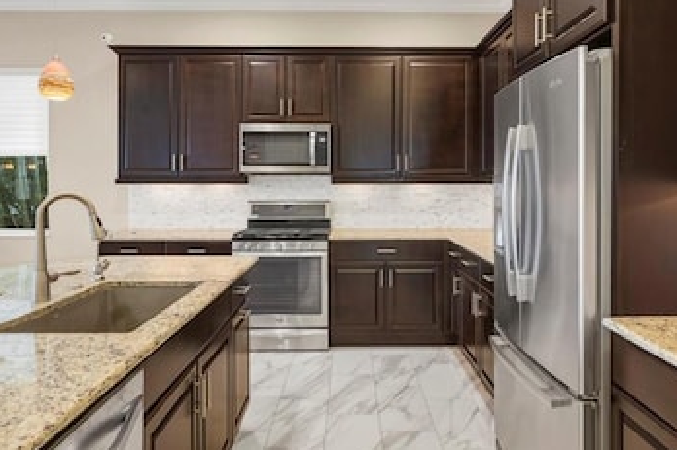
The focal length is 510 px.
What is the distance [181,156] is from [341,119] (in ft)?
4.55

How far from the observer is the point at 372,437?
2.76 metres

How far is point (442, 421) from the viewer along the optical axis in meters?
2.93

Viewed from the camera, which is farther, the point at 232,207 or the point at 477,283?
the point at 232,207

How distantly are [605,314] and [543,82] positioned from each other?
2.70ft

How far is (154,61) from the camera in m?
4.26

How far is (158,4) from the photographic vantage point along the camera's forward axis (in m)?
4.57

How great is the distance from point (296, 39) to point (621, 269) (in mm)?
3761

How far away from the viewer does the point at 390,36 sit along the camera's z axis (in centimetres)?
462

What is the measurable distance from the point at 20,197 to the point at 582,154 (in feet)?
16.1

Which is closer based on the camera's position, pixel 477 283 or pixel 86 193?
pixel 477 283

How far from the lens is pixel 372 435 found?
2.79 m

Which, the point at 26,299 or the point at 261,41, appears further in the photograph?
the point at 261,41

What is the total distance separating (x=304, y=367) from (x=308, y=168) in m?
1.56

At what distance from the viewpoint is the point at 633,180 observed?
5.17 ft

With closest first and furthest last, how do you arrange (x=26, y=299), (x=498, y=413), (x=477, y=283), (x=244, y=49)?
(x=26, y=299), (x=498, y=413), (x=477, y=283), (x=244, y=49)

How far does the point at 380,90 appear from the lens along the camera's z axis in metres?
4.28

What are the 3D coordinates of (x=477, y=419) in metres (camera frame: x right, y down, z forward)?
(0.79, 1.09, 2.94)

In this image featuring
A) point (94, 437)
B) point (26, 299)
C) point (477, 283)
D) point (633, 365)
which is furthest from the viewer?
point (477, 283)

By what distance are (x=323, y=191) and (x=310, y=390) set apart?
6.18 ft

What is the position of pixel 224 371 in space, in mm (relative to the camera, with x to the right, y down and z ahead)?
(-495, 633, 2317)

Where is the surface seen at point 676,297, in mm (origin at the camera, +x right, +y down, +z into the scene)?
(1073, 224, 1605)

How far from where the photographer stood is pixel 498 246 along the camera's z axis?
7.44 ft
